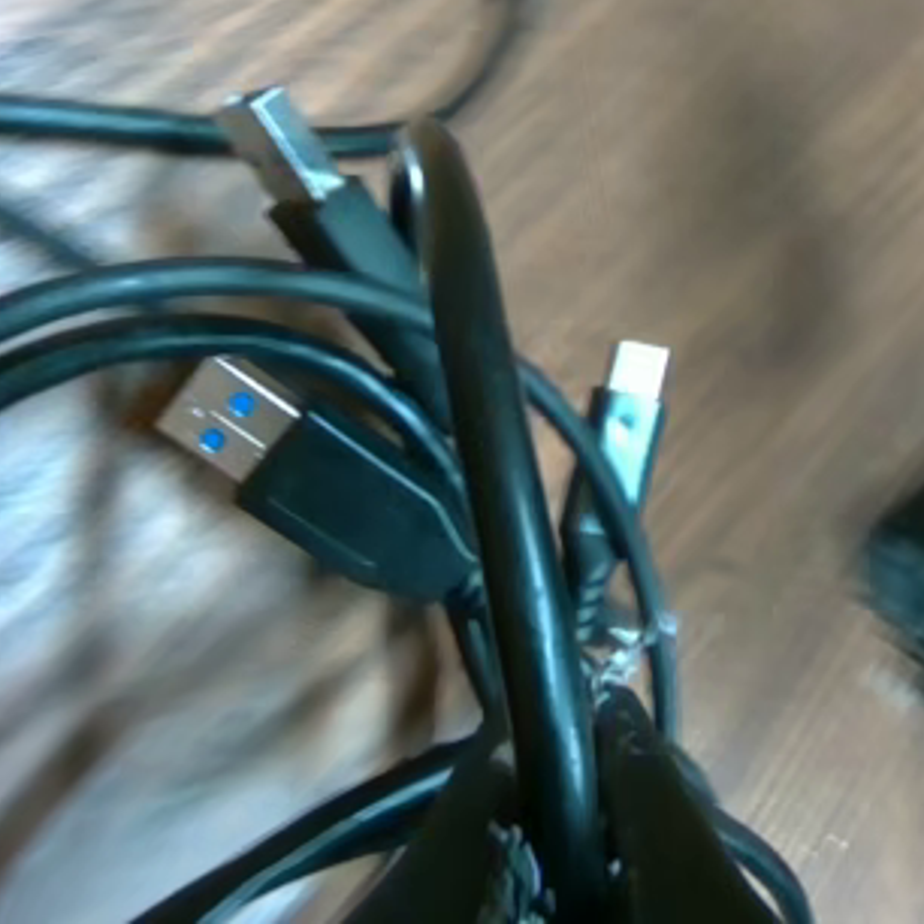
Input: width of the silver connector located at (227, 415)? Use metres. Tell me briefly.
Output: The silver connector located at (227, 415): about 0.013 m.
Input: The silver connector located at (227, 415) — depth? Use metres. Tell me briefly.
Output: Depth: 0.122 m.
